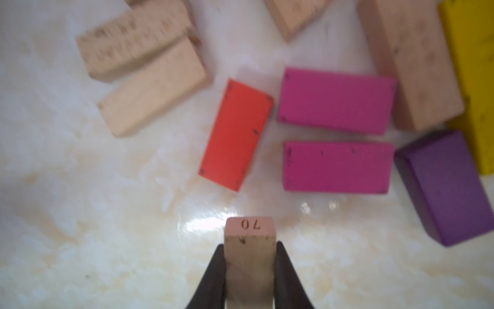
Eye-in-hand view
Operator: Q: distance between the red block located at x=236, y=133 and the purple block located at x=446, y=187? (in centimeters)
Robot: Estimated: 12.3 centimeters.
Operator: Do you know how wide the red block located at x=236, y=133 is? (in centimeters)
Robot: Roughly 2.9 centimeters.
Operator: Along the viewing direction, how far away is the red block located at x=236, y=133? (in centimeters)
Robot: Approximately 10.7 centimeters.
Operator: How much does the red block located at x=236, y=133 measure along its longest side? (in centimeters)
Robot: That's around 5.9 centimeters.
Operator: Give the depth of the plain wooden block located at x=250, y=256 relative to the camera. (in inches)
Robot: Close to 2.8 inches.
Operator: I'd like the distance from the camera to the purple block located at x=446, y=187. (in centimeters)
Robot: 9.7 centimeters.
